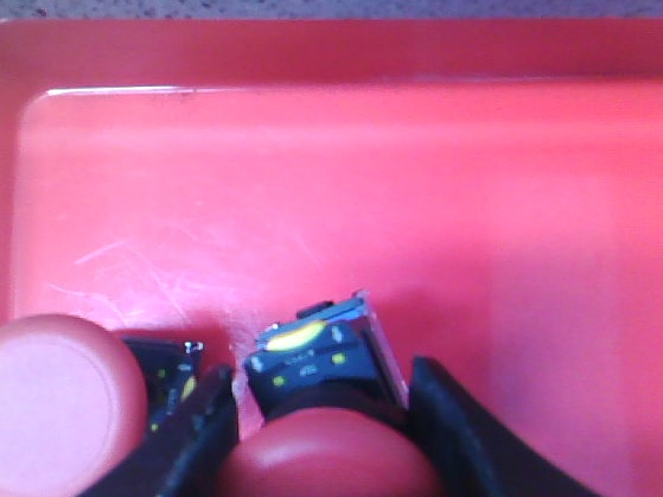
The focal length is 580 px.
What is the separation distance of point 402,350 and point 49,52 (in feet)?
0.480

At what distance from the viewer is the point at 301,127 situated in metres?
0.202

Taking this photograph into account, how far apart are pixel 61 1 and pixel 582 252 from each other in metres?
0.177

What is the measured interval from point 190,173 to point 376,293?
0.247 feet

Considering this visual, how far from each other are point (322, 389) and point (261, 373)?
0.043 feet

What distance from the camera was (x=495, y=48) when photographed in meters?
0.190

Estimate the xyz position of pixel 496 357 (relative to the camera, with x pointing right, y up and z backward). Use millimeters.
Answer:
(54, -36, -194)

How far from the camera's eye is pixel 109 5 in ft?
0.526

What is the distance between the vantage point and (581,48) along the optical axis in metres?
0.192

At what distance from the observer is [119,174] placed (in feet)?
0.648

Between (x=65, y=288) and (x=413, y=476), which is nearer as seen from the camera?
(x=413, y=476)

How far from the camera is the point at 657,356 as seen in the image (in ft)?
0.643

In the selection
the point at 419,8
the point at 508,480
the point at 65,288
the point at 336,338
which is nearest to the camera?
the point at 508,480

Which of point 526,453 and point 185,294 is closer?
point 526,453

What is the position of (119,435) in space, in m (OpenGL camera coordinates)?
(-0.040, -0.036, -0.111)

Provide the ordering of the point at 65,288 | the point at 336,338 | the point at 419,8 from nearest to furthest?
the point at 336,338 < the point at 419,8 < the point at 65,288

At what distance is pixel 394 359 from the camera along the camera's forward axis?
18.7 cm

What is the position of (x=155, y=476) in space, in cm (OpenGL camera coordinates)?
(-2.3, -2.9, -7.5)

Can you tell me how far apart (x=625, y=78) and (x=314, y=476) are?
188 mm

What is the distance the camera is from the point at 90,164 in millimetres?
197

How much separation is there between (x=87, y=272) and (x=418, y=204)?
11.3cm

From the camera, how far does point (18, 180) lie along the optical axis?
7.67 inches

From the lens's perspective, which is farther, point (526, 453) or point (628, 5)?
point (628, 5)
